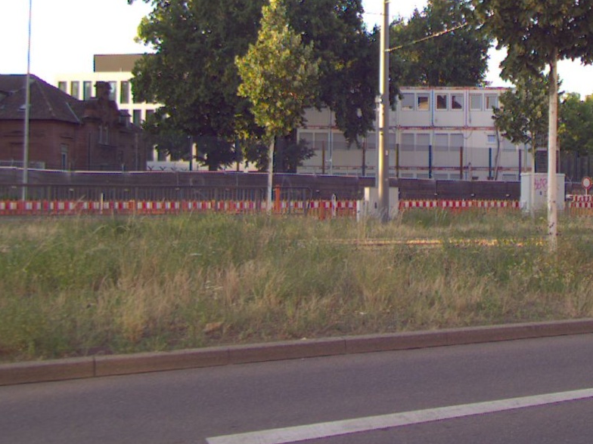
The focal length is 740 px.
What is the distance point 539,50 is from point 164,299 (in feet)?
19.4

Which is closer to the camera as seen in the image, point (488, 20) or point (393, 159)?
point (488, 20)

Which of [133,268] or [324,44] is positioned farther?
[324,44]

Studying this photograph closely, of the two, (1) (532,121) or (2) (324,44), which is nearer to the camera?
(1) (532,121)

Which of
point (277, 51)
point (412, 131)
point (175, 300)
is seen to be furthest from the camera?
point (412, 131)

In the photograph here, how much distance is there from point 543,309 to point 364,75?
3907cm

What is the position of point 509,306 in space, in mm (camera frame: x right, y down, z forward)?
(2231, 852, 7644)

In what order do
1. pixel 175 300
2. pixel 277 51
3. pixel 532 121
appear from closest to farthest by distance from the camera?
pixel 175 300 < pixel 277 51 < pixel 532 121

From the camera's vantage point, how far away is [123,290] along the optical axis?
25.8 feet

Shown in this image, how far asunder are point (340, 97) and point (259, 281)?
36259mm

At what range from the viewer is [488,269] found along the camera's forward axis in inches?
416

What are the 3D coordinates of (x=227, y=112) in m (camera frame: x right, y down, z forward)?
(-5.29, -8.32, 58.93)

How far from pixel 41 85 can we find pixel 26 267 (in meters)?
57.5

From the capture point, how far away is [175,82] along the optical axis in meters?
59.7

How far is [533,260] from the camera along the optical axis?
991 cm

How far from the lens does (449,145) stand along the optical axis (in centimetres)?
5274

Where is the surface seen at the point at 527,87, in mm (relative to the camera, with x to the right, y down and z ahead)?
(8327, -4621, 25911)

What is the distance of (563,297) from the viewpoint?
322 inches

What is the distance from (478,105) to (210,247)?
45.8 metres

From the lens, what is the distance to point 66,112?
198ft

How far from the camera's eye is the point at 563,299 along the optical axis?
7.93 metres

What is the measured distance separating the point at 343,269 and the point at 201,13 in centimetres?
3886

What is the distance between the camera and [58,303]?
7.38 meters
